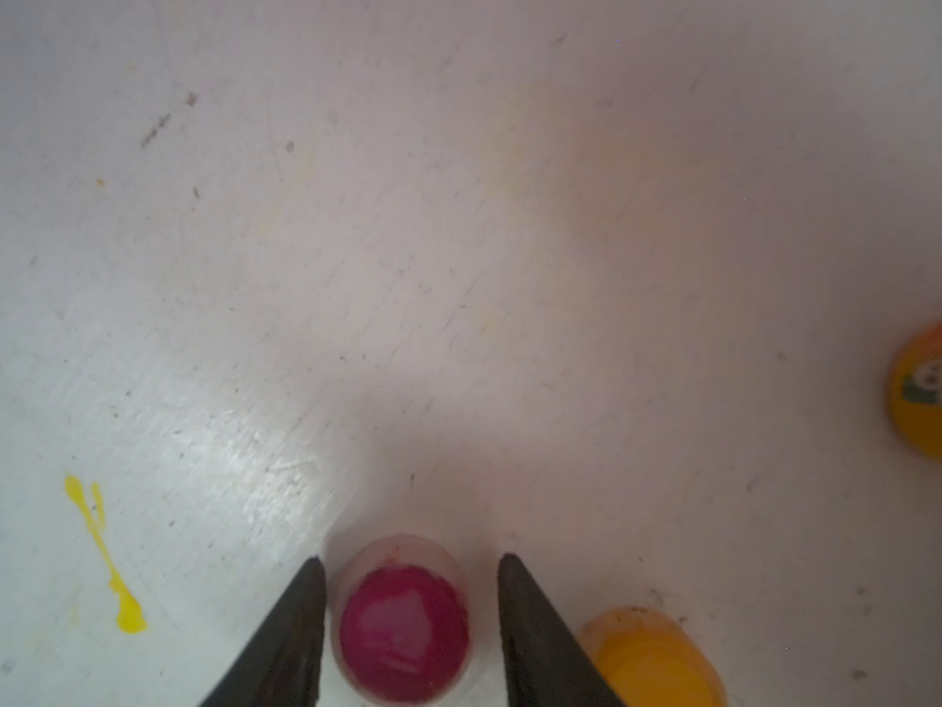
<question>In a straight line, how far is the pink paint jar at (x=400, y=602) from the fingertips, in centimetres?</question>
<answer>1.2 cm</answer>
